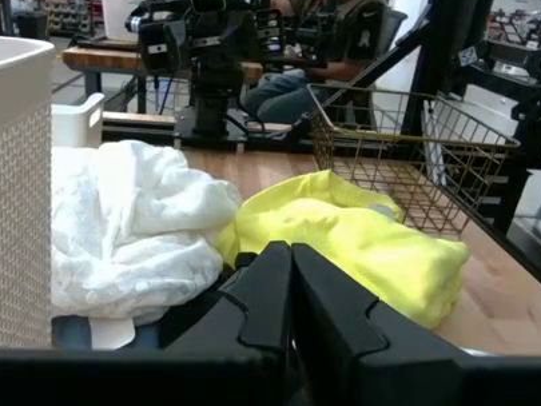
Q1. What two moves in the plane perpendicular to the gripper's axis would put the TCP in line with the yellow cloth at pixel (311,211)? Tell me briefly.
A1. You'd move 1.8in to the right and 4.0in down.

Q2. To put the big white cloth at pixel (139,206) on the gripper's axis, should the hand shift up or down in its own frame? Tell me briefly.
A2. You'd move down.

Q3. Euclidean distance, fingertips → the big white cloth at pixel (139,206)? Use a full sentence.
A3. From the fingertips, the distance to the big white cloth at pixel (139,206) comes to 11.8in.

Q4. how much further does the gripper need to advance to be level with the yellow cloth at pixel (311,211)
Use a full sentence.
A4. To be level with the yellow cloth at pixel (311,211), the gripper must still advance 11.4in.

